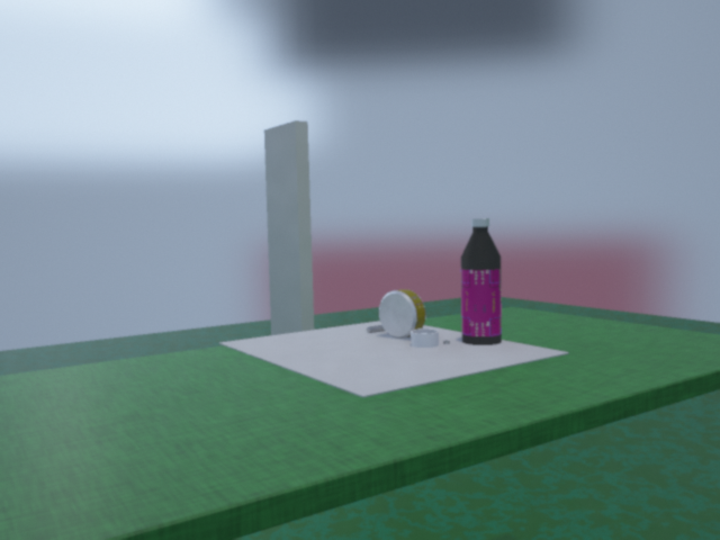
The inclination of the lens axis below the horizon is 5 degrees.
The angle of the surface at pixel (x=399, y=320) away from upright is 0 degrees.
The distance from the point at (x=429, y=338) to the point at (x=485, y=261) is 15.5 centimeters.
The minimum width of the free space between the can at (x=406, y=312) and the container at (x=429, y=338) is 1.7 centimeters.
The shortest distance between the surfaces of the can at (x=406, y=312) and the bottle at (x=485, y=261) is 6.5 centimeters.
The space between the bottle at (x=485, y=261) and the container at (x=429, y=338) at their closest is 4.3 centimeters.
